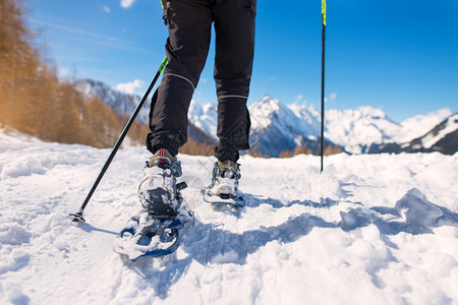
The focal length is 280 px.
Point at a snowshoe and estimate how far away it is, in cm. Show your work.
Pixel: (157, 211)
Edges: (145, 255), (172, 156)
Size in the image = sqrt((172 - 145)^2 + (255 - 156)^2) = 103 px
Real size: about 36.1 cm
Distance = focal length * real size / size in the image = 280 * 36.1 / 103 = 98.1 cm
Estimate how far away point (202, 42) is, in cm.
114.5
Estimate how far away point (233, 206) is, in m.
1.30
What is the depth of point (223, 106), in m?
1.33
